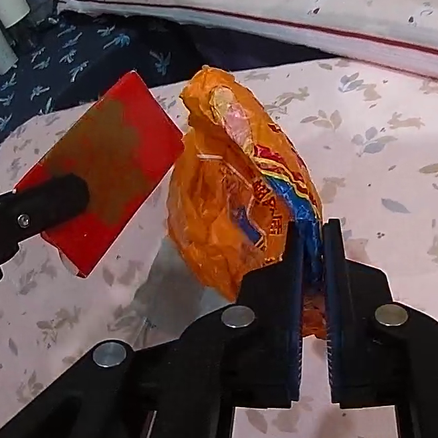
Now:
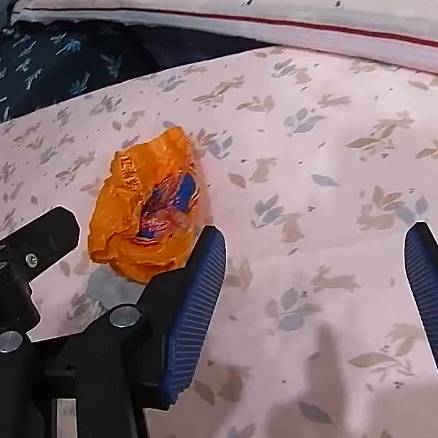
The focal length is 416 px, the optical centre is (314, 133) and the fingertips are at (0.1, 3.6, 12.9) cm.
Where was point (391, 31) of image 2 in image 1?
out of view
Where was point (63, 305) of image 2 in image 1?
[104, 317]
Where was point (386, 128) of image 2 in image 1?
out of view
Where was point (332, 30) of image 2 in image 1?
[402, 46]
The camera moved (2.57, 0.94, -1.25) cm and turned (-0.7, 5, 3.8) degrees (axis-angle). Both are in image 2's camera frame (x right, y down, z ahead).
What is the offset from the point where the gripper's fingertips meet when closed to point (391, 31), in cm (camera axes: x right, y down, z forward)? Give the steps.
Same point in image 1: out of view, so can't triangulate
Depth ≈ 33.7 cm
Right of the camera ≈ 6.4 cm
Down from the camera ≈ -8.6 cm
From the fingertips = (right, down, depth) - fingertips = (6.4, -8.6, 33.7) - (0.1, 3.6, 12.9) = (6.3, -12.2, 20.8) cm
Would closing now pinch that exact spot? no
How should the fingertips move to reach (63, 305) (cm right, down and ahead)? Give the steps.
Same point in image 1: (104, 317)
Lens distortion: too large to triangulate
Depth ≈ 25.2 cm
Right of the camera ≈ -19.0 cm
Down from the camera ≈ 13.0 cm
From the fingertips = (right, down, depth) - fingertips = (-19.0, 13.0, 25.2) - (0.1, 3.6, 12.9) = (-19.1, 9.4, 12.3) cm
Would closing now pinch that exact spot? no
